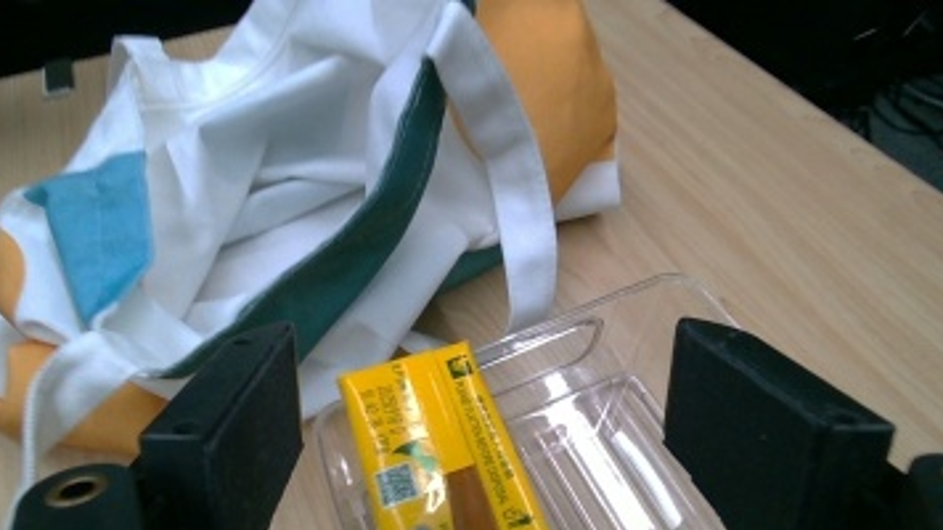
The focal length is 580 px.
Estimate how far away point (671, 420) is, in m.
0.098
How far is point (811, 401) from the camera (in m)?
0.070
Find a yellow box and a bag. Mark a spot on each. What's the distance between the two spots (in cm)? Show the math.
Yellow box: at (454, 504), depth ≈ 14.1 cm
Bag: at (279, 189), depth ≈ 34.1 cm
Offset across the image ≈ 15.6 cm
Depth offset = 34.1 - 14.1 = 20.0 cm
Straight-line distance = sqrt(offset across the image^2 + depth offset^2) = sqrt(15.6^2 + 20.0^2) = 25.4 cm
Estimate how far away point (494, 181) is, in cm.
24.3
